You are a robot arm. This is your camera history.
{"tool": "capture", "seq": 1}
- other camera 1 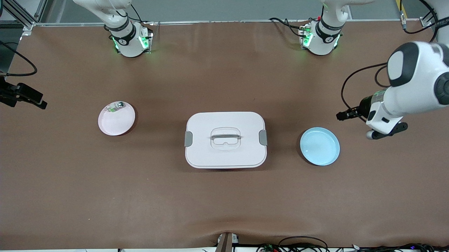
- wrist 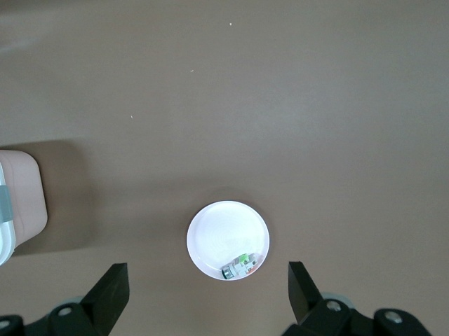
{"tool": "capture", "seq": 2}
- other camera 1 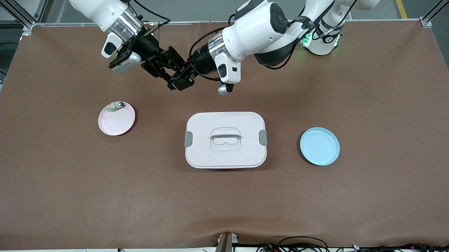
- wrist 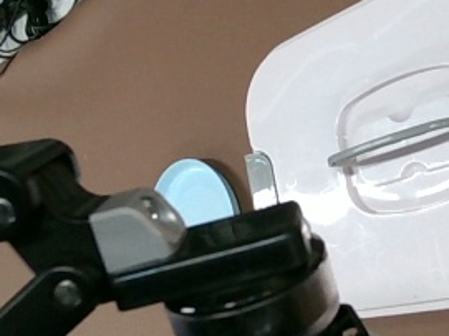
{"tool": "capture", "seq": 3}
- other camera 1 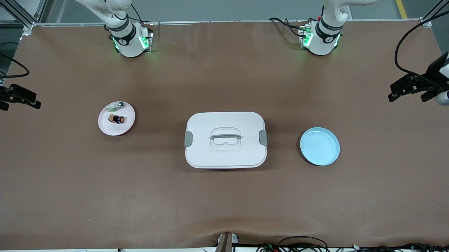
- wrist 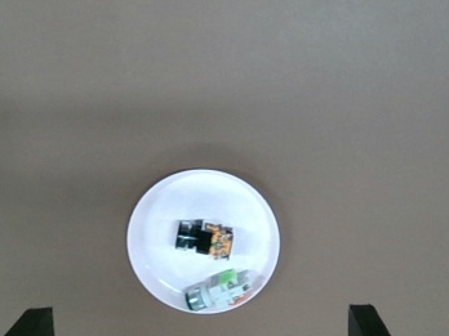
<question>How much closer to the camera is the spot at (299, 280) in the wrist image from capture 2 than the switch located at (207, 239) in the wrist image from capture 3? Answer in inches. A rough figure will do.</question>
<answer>19 in.</answer>
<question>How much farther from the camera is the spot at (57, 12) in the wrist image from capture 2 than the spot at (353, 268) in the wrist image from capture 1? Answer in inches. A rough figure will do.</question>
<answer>21 in.</answer>
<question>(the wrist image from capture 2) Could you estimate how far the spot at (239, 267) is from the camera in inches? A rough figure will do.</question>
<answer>5 in.</answer>
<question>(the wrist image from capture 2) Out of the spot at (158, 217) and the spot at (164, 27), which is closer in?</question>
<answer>The spot at (158, 217).</answer>
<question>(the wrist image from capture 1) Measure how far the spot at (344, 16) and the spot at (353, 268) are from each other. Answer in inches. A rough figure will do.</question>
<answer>22 in.</answer>
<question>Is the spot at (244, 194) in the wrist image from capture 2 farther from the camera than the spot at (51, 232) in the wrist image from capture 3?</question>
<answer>Yep.</answer>
